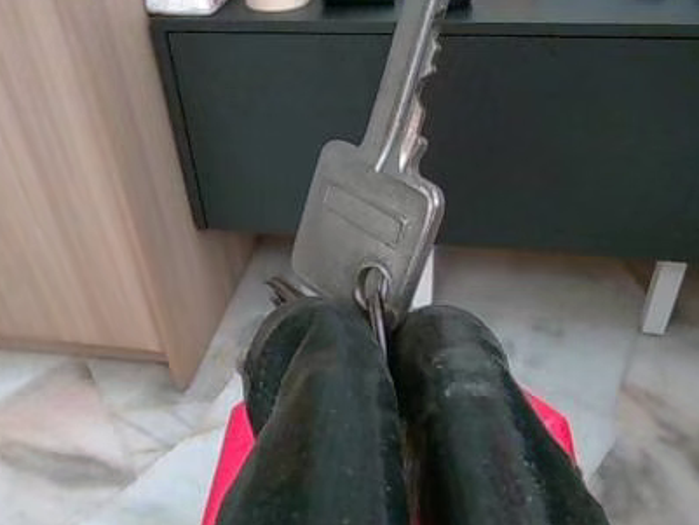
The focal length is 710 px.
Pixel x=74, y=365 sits 118.8 centimeters from the camera.
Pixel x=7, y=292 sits 106.6 centimeters from the camera.
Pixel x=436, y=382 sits 7.5 centimeters from the camera.
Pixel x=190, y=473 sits 100.3 centimeters from the camera.
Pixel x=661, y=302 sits 113.2 centimeters from the camera.
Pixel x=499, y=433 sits 6.5 centimeters from the camera.
